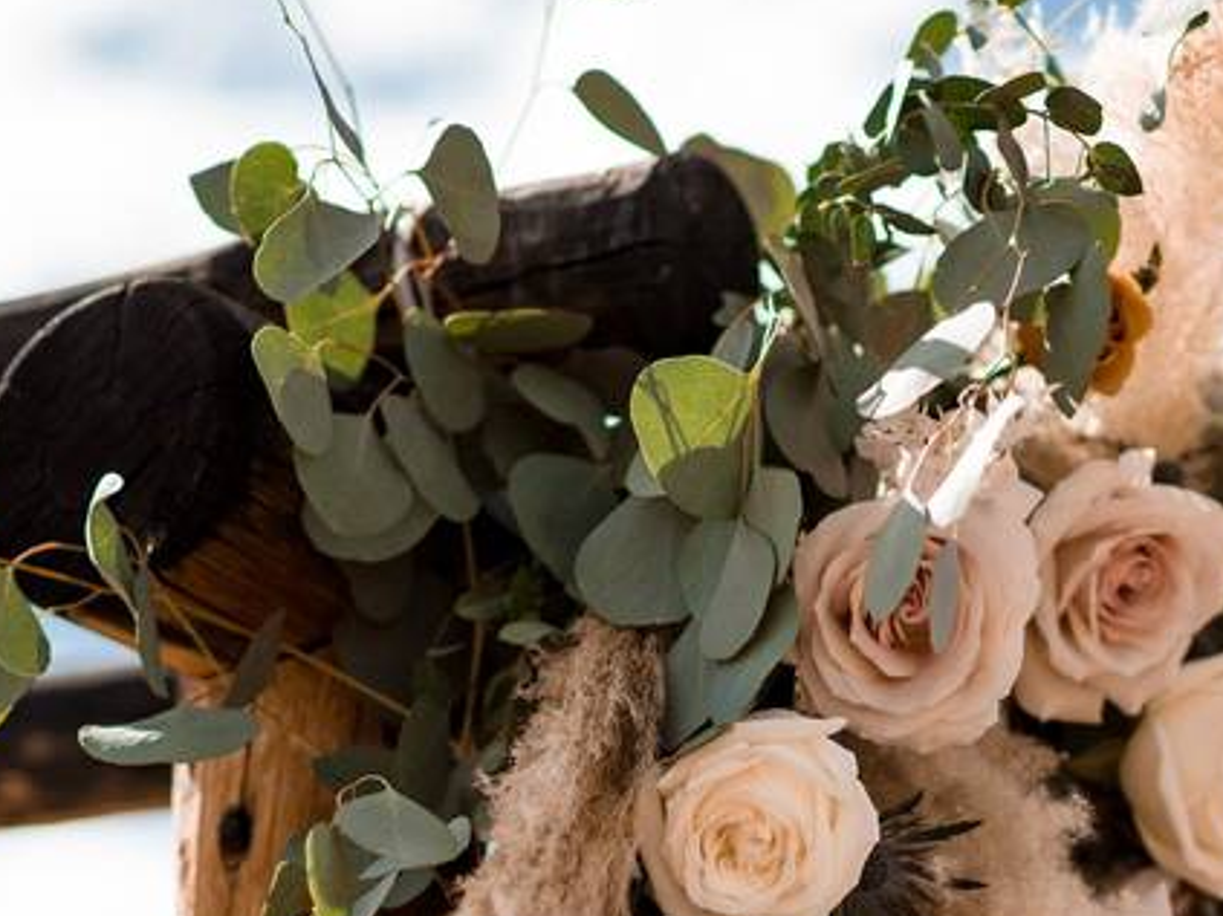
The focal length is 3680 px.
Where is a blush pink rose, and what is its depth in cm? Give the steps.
Position in the image: (1123, 588)
Opposite edges: (1062, 720), (1169, 484)
Size in the image = √((1169 - 1062)² + (720 - 484)²) = 259 px
True size ≈ 8.4 cm
Distance from the camera = focal length × true size / size in the image = 3680 × 8.4 / 259 = 119.4 cm
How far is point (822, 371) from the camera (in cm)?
111.6
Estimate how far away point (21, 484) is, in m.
1.16
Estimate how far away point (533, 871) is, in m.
1.02
